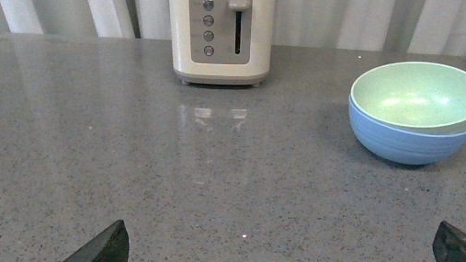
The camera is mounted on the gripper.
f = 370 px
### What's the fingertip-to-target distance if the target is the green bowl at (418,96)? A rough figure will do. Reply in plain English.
Distance from the fingertips to the green bowl at (418,96): 427 mm.

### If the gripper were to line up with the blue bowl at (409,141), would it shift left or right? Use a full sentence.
Measured against the claw, the blue bowl at (409,141) lies right.

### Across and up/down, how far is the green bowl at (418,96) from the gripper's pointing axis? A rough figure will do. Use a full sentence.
To line the gripper up with the green bowl at (418,96) in its own frame, it should move 213 mm right and 94 mm down.

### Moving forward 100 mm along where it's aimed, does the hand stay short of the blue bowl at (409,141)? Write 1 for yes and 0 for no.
1

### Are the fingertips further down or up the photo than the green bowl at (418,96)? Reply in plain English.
The fingertips are further down in the photo.

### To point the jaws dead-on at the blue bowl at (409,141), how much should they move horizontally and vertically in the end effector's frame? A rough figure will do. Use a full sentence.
Aligning the claw with the blue bowl at (409,141) in the gripper's frame takes 158 mm right and 99 mm down.

